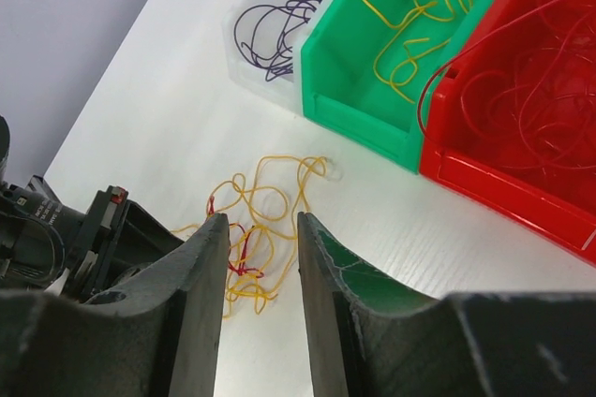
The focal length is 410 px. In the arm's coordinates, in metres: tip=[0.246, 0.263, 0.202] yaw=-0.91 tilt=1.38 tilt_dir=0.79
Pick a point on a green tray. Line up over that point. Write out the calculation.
Green tray: pixel (348, 24)
Spot straight below the gripper: (413, 292)
Gap right in the picture ≈ -0.002 m
Gap up in the picture ≈ 0.208 m
Picture right, in the arm's axes = (cos(yaw), sin(yaw)) = (cos(-0.91), sin(-0.91)) = (0.614, -0.790)
Picture up, in the arm's axes = (-sin(yaw), cos(yaw)) = (0.790, 0.614)
Move = gap right × picture right + gap up × picture up = -0.002 × (0.614, -0.790) + 0.208 × (0.790, 0.614) = (0.163, 0.129) m
New position = tip + move = (0.246, 0.263) + (0.163, 0.129) = (0.409, 0.392) m
Length of the move = √(0.163² + 0.129²) = 0.208 m
Lined up before moving (within 0.02 m)? 0.208 ≥ 0.02, so no
